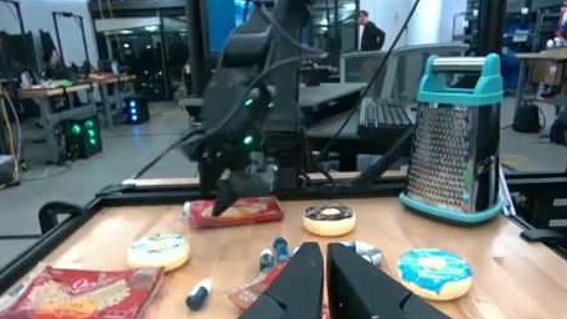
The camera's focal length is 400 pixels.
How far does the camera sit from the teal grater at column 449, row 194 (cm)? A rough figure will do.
Around 63 centimeters.
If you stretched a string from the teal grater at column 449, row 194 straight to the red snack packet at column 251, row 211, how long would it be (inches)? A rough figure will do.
It comes to 13 inches.
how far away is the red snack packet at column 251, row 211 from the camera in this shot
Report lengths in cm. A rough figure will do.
Estimated at 69 centimeters.
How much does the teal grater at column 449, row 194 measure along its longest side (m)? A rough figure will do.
Around 0.26 meters, longest side.
